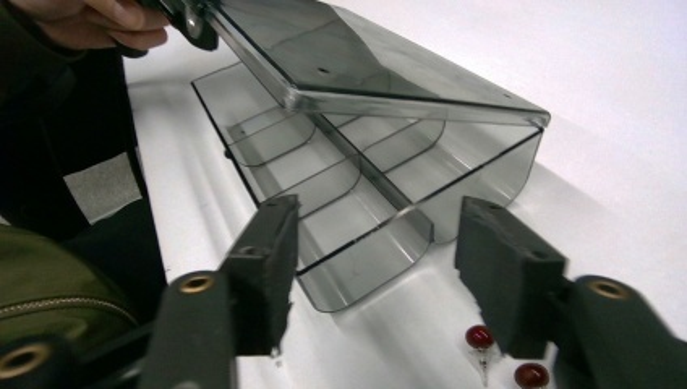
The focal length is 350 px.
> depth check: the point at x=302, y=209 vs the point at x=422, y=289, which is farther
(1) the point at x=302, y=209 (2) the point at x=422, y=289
(1)
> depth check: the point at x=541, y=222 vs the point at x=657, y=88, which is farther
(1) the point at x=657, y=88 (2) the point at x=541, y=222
(1)
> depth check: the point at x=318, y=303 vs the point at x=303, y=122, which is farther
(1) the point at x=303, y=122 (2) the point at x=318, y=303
(1)
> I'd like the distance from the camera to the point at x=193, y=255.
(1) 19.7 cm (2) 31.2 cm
(1)
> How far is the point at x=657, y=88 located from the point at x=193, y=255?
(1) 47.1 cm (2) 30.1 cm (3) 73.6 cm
(2)
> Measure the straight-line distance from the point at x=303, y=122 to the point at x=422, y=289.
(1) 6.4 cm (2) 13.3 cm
(2)
